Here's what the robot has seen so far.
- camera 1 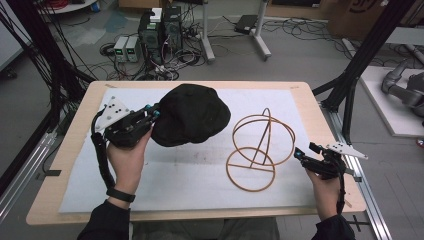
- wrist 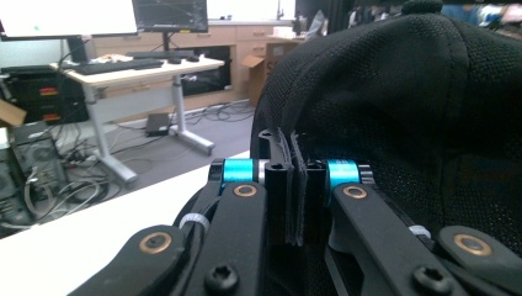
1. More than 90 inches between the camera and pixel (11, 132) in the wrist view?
no
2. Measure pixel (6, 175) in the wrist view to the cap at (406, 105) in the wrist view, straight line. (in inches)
62.4 inches
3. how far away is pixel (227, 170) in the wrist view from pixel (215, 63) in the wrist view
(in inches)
64.7 inches
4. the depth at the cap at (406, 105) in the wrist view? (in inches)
5.0 inches
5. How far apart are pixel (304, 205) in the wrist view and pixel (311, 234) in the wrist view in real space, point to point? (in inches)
0.5 inches
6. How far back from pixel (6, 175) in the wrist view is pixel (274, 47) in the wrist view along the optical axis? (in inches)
48.9 inches
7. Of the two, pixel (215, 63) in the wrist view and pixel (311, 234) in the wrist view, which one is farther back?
pixel (215, 63) in the wrist view
